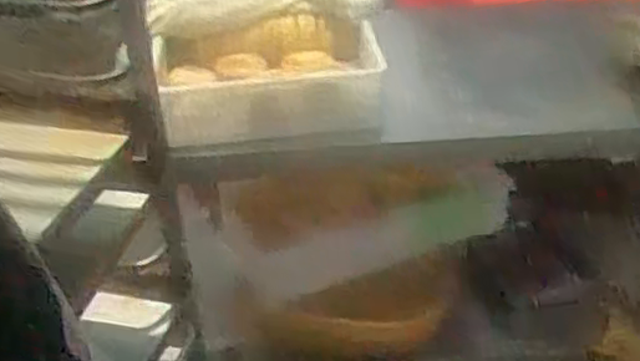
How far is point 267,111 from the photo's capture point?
153.3 cm

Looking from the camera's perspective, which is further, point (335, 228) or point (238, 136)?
point (335, 228)

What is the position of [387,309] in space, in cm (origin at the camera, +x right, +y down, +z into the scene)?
(14.2, 26.9, 176.0)

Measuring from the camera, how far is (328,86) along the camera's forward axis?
151.7cm

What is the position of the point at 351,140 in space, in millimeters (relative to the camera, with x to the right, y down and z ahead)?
(58, -75, 1550)

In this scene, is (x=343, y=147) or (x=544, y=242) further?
(x=544, y=242)

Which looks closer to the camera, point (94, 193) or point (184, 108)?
point (94, 193)

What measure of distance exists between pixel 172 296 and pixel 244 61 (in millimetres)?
555

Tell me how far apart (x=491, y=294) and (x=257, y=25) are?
0.86 metres

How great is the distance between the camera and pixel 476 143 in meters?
1.54

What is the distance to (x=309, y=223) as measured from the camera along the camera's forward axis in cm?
174.0

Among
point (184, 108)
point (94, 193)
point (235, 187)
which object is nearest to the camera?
point (94, 193)

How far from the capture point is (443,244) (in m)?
1.77

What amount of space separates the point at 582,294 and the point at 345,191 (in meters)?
0.72

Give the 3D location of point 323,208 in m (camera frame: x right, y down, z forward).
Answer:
(0.006, 0.057, 1.721)

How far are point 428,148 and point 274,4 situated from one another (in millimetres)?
445

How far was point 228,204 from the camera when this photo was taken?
1705mm

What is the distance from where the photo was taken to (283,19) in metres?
1.70

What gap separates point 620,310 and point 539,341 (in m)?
0.21

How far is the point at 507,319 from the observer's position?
199.0 centimetres

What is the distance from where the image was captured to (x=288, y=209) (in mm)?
1719

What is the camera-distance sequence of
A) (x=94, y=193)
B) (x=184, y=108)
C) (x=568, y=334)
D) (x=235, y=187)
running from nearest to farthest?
(x=94, y=193) → (x=184, y=108) → (x=235, y=187) → (x=568, y=334)

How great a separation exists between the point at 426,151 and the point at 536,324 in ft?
2.17
